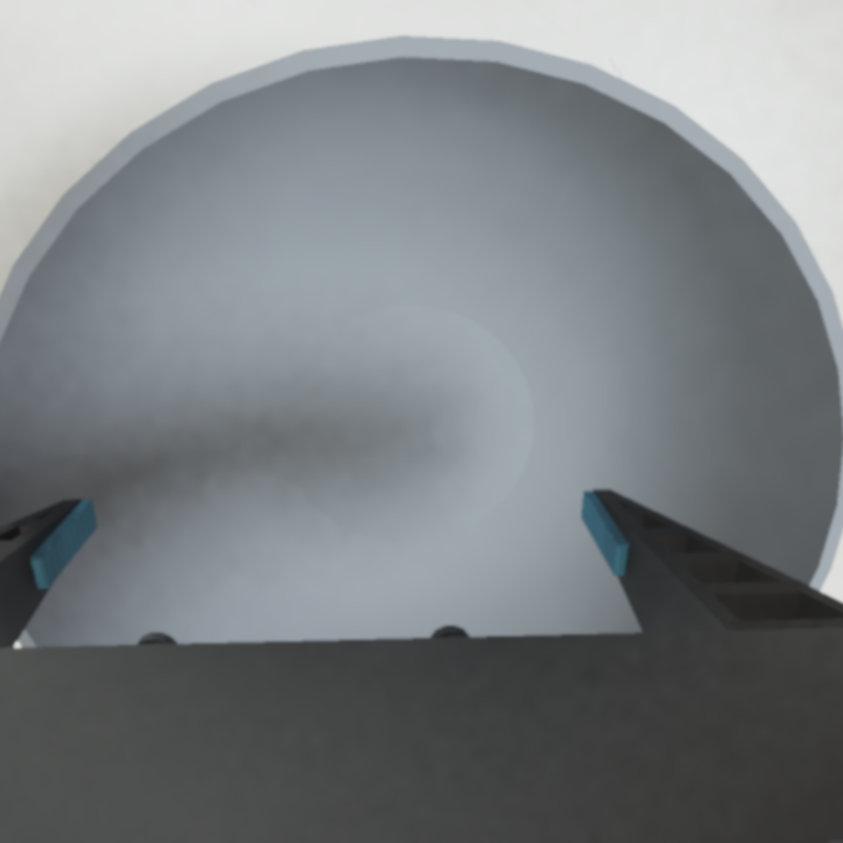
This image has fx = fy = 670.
How far must I translate sideways so my jaws align with the bowl near <406, 355> in m? Answer in a sentence.

To line the gripper up with the bowl near <406, 355>, it needs to move 0.016 m right.

Does point <72, 329> appear on the left or right relative to the tool tip? Answer in a sentence.

The side of the gripper that point <72, 329> is on is the left.

Give the straight-line distance between point <698, 415> and the tool tip. Give it in m. Answer in a sentence.

The gap between the jaw tips and point <698, 415> is about 0.093 m.

How far should I advance the hand so its fingertips are level with the bowl near <406, 355> in m? Answer in a sentence.

Looking down the gripper's axis, the fingertips are behind the bowl near <406, 355> by 0.050 m.

How far is point <78, 146> from my fingertips in m? Answer in a sentence.

Right now, point <78, 146> is 0.111 m from the gripper tips.

